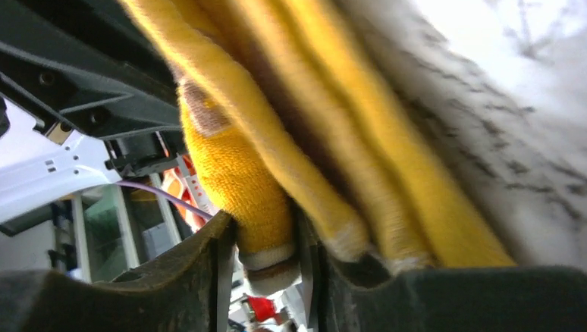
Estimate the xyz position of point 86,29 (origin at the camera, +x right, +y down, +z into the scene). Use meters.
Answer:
(-0.092, -0.061, 0.142)

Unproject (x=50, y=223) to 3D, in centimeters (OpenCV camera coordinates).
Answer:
(-206.9, 48.7, 270.4)

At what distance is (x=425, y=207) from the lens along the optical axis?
0.207 feet

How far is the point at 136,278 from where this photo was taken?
70 mm

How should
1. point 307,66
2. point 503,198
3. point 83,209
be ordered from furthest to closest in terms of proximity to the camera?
point 83,209, point 307,66, point 503,198

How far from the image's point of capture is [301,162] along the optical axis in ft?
0.27

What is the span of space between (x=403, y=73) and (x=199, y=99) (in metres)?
0.06

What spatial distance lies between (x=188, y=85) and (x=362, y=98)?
0.05 meters

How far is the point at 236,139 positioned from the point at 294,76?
30mm

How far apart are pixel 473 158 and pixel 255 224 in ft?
0.23

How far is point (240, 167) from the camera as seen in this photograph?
10.0cm

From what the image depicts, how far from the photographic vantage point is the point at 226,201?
0.10 m

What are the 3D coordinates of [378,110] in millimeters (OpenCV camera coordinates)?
(17, -11, 66)

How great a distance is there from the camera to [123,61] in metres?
0.14

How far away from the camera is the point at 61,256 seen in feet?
8.25

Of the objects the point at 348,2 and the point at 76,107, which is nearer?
the point at 348,2

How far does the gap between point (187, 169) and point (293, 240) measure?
1.853 ft

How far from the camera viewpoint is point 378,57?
0.219ft

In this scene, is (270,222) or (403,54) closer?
(403,54)

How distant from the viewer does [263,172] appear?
0.335ft

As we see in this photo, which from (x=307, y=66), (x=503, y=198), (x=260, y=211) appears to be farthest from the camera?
(x=260, y=211)

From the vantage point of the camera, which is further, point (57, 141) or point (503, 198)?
point (57, 141)

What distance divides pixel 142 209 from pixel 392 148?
2898 millimetres
